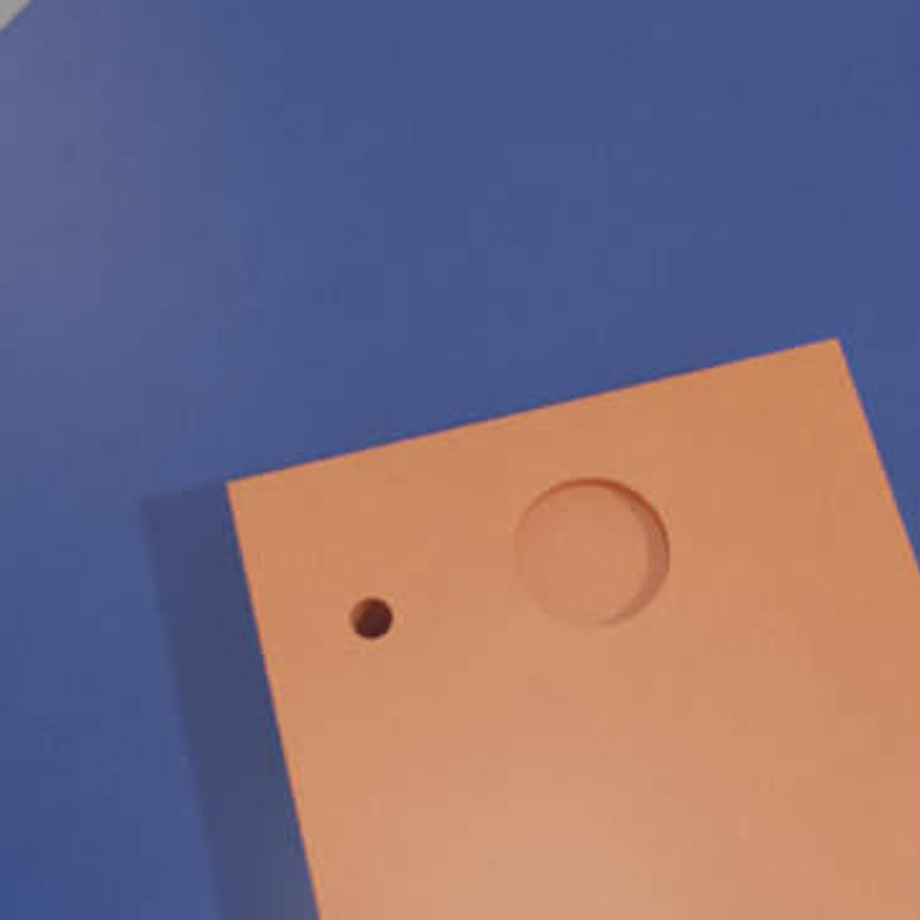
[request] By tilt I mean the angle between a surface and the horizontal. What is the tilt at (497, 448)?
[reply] About 0 deg.
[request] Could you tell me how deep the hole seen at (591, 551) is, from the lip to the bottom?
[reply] About 0.7 centimeters.
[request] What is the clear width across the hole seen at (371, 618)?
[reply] About 1.1 centimeters.
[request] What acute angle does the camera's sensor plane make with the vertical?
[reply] About 70 deg.
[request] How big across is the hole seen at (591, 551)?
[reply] About 4.1 centimeters.
